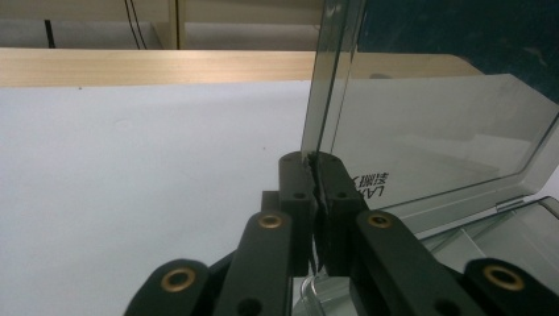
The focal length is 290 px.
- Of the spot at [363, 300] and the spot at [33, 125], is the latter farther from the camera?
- yes
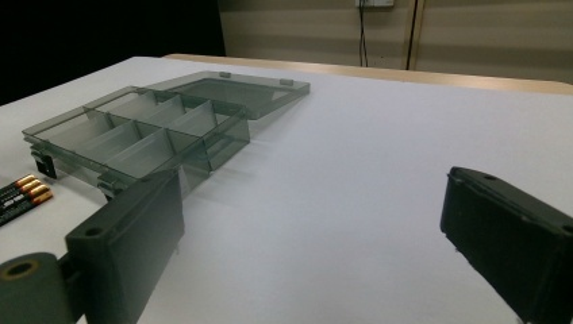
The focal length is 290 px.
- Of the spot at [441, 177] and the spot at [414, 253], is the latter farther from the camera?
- no
